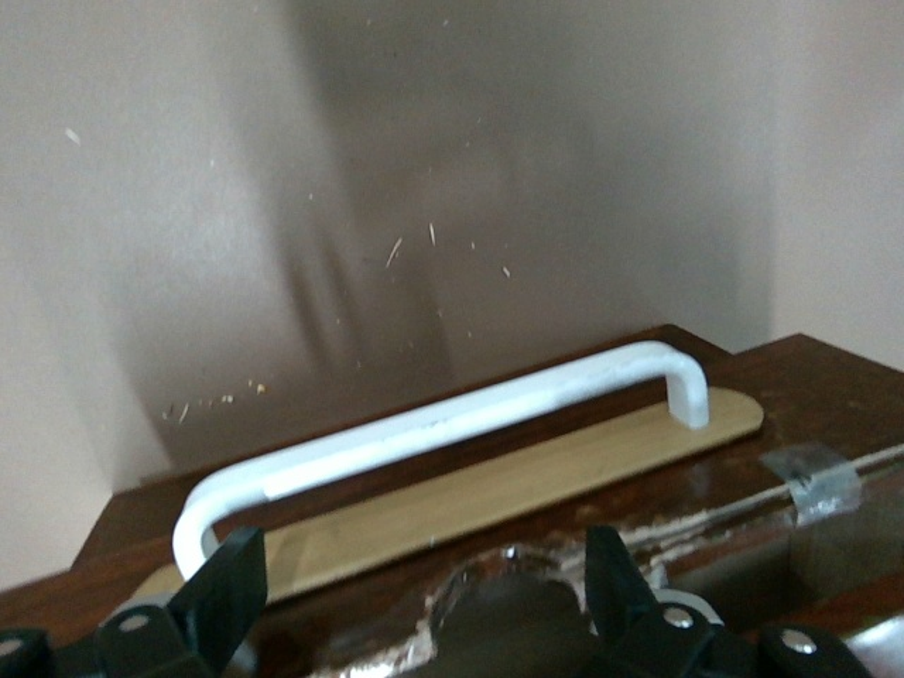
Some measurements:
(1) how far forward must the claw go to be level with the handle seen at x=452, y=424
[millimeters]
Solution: 12 millimeters.
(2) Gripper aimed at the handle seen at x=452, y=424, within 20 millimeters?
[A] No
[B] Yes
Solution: A
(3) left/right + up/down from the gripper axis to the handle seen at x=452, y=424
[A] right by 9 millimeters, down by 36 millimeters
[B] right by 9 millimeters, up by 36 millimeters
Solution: B
